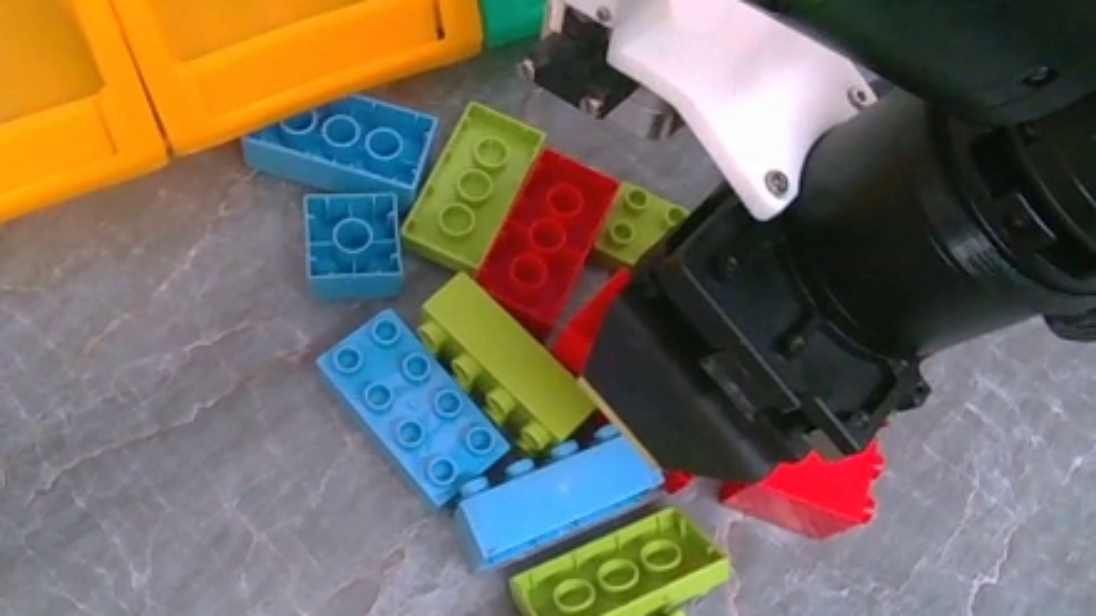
From the viewpoint of this photo, the lime green brick at [495, 358] is 31.7 cm away.
The breadth of the lime green brick at [495, 358] is about 2.8 cm.
The distance between the lens and the small blue brick at [552, 500] is 30.4 cm.
